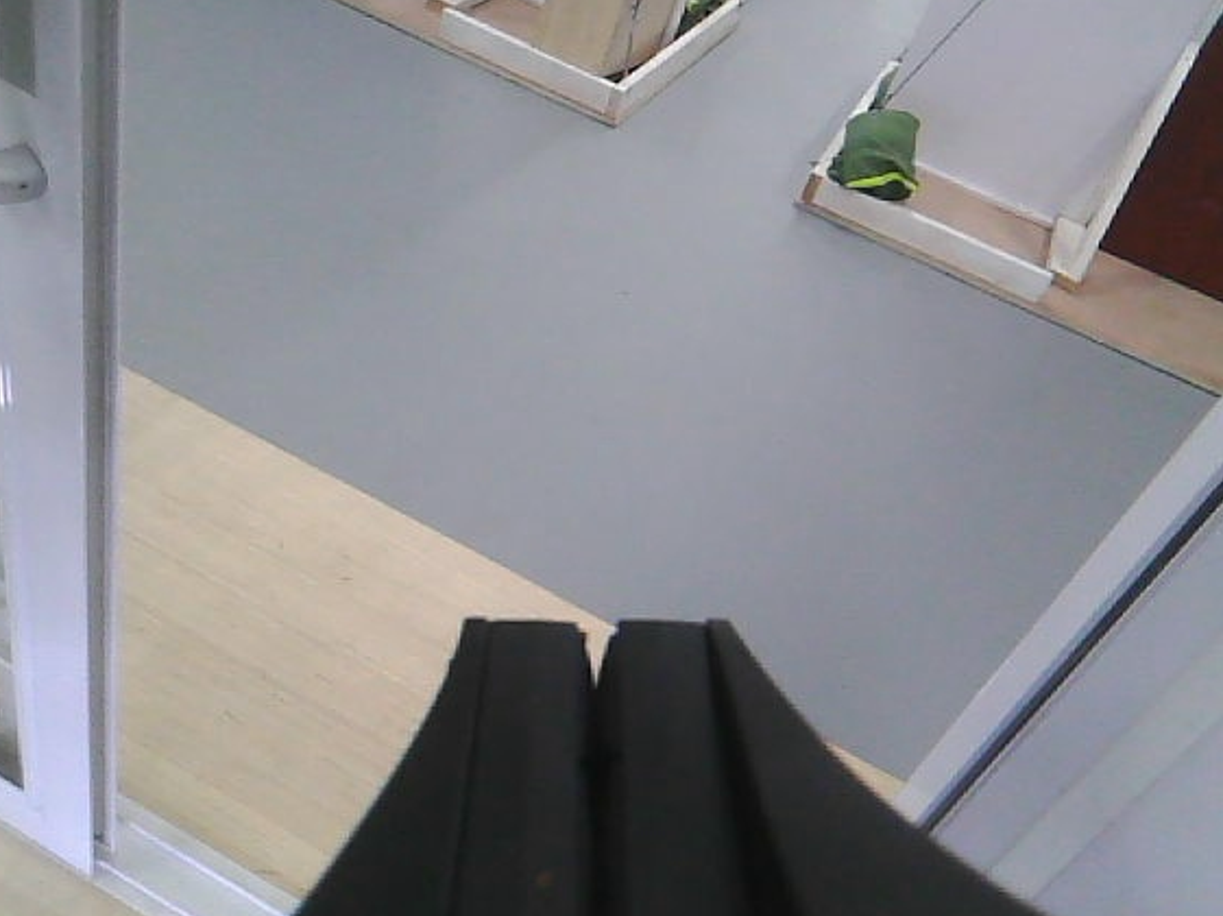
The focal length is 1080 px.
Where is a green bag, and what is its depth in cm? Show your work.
Location: (884, 149)
Edges: (837, 150), (913, 157)
Apparent size = √((913 − 837)² + (157 − 150)²) = 76 px
Actual size ≈ 19.1 cm
Distance from the camera = focal length × actual size / apparent size = 1080 × 19.1 / 76 = 271.4 cm
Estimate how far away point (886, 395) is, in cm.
217.4
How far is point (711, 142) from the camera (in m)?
2.924
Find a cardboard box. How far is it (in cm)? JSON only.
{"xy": [609, 9], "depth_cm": 275.1}
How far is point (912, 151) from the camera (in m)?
2.824
